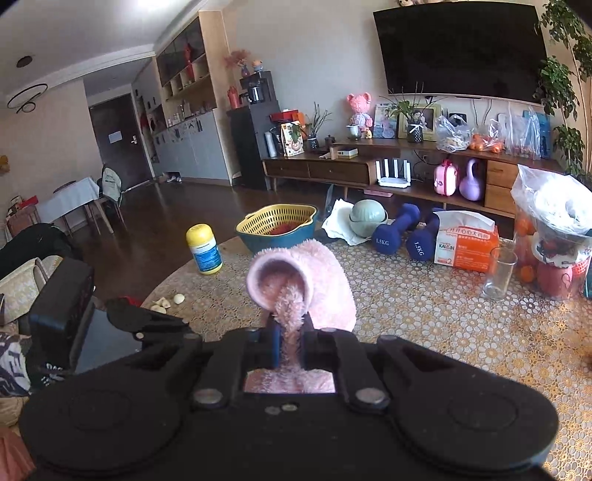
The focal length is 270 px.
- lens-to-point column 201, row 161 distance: 3.54 m
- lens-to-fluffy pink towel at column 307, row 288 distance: 0.13 m
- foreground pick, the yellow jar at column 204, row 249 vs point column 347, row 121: the yellow jar at column 204, row 249
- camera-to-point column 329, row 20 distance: 1.68 m
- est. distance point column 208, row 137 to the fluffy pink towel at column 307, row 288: 3.49 m
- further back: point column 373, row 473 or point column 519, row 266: point column 519, row 266
